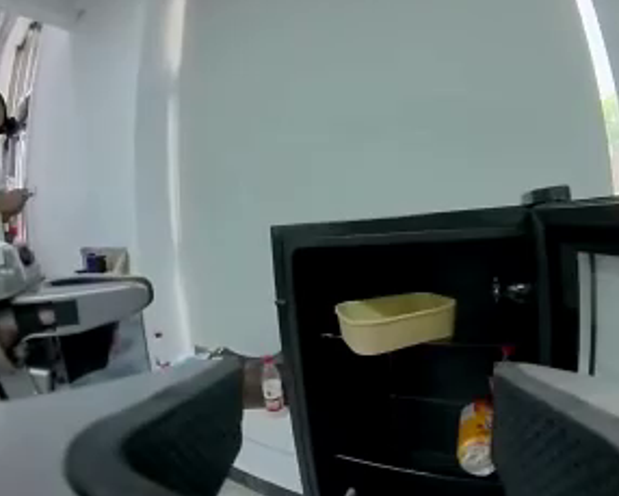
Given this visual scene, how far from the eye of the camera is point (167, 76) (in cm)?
148.7

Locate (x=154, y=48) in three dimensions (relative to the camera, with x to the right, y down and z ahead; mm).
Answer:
(-807, -965, 1416)

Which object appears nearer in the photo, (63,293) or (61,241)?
(63,293)

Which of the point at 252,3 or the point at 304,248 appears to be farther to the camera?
the point at 252,3

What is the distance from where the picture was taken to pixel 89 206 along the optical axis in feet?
5.558

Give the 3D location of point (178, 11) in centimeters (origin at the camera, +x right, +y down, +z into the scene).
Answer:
(-75.8, -124.9, 148.6)

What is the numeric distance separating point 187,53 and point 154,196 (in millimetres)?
733

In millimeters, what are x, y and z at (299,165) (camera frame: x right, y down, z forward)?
(-39, -292, 1144)

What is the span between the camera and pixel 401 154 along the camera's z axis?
94.1 centimetres

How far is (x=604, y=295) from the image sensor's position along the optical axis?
20.7cm

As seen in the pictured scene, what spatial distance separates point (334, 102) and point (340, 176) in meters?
0.258

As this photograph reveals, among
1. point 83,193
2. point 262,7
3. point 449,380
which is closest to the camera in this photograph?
point 449,380

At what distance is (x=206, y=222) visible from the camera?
4.731ft

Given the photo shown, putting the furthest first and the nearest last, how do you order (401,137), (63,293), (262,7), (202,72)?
1. (202,72)
2. (262,7)
3. (401,137)
4. (63,293)

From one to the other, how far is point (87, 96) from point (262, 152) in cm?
137.2

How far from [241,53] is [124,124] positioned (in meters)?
0.671

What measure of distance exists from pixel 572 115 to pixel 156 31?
72.41 inches

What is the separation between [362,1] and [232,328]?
138.9 centimetres

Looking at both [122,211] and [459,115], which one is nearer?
[459,115]

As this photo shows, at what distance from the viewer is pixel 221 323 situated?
1456 mm

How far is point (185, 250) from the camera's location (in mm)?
1545

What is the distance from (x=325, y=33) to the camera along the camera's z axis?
40.62 inches

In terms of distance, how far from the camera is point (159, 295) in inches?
57.99
